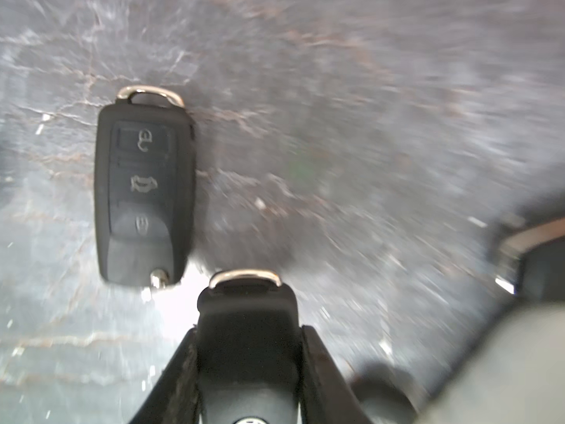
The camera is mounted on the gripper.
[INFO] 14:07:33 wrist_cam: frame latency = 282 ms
The surface at (33, 46) and the surface at (461, 143): how much farther off is the second one? -> 3.5cm
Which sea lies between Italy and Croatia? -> The Adriatic Sea
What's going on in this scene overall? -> The camera looks down at a shiny grey surface with pale and brownish veins. A black key fob with three buttons lies on the left, and another black fob sits between dark fingers at the bottom. On the right there is a blurry dark object with a metal loop, next to a pale grey shape.
Estimate how far from the lens the black car key located at (248, 338) is. -> 7.9cm
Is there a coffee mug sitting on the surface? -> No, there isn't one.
Which of the two, the surface at (262, 203) or the surface at (184, 363), is further from the camera? -> The surface at (262, 203)
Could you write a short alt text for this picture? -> Black car key fobs on a grey marbled surface, seen from above, with one between dark gripper fingers.
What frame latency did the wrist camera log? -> The wrist camera logged a frame latency of 282 ms.
